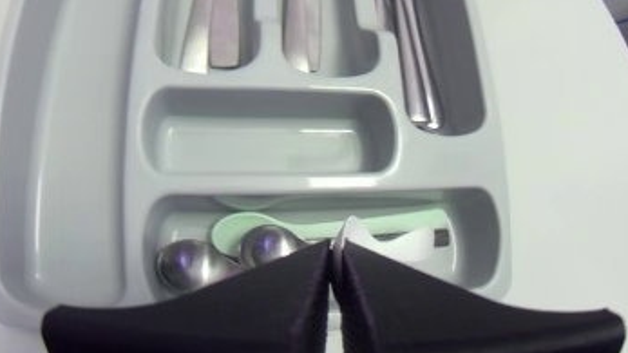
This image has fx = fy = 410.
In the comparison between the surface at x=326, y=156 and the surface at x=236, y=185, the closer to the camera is the surface at x=236, y=185.
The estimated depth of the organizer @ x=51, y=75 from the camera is 21.2 centimeters.
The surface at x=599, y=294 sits 26.6 centimeters from the camera.
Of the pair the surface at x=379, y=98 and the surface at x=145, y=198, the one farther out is the surface at x=379, y=98.
